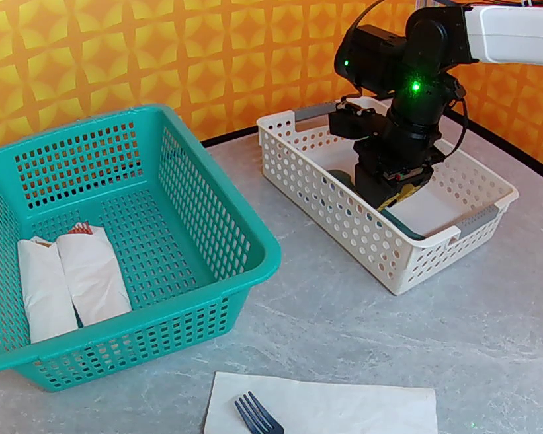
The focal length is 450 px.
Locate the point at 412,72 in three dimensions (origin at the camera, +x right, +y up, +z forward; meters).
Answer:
(0.139, 0.144, 0.403)

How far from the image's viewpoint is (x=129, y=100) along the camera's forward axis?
59.3cm

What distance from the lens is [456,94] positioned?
0.417 meters

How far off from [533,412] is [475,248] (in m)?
0.231

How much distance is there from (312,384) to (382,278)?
14.7 centimetres

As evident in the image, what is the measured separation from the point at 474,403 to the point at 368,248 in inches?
7.75

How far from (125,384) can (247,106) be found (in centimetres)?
50.0

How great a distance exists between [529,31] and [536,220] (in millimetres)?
365

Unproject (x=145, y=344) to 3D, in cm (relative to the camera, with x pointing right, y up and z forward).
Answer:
(-10.3, -10.4, 34.5)

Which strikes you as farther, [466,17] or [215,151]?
[215,151]

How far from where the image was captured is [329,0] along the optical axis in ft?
2.293

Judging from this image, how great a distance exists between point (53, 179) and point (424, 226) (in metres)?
0.484

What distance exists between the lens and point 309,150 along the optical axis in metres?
0.649

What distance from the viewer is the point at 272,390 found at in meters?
0.362

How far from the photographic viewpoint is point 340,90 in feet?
2.720

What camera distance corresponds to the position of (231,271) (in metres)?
0.413

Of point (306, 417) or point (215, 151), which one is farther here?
point (215, 151)

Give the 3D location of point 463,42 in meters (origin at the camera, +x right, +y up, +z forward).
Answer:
(0.173, 0.161, 0.348)

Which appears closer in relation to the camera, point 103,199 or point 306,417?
point 306,417

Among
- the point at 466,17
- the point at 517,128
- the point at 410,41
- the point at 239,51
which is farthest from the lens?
the point at 517,128

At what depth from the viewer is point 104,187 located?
1.867ft

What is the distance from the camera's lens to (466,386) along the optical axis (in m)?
0.367

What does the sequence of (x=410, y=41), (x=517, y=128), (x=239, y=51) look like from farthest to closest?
1. (x=517, y=128)
2. (x=239, y=51)
3. (x=410, y=41)
